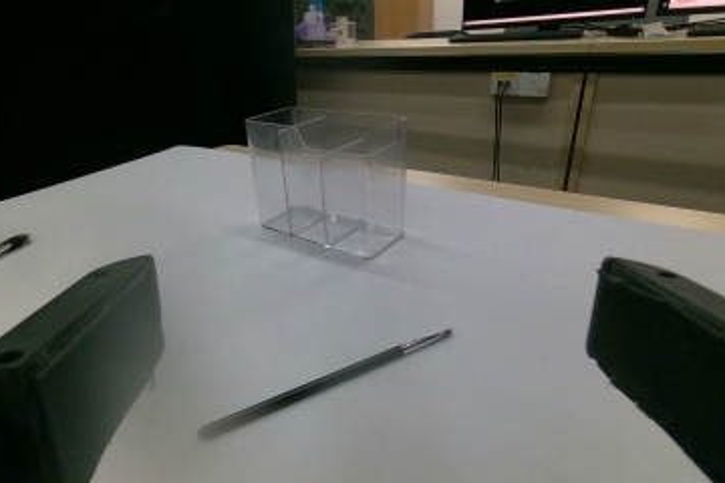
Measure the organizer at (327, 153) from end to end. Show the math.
Actual size ~ 13.1 cm
Edges: (255, 181), (404, 184)
Size in the image = sqrt((404 - 255)**2 + (184 - 181)**2) = 149 px
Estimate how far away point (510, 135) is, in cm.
146.0
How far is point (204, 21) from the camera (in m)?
1.391
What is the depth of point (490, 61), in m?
1.069
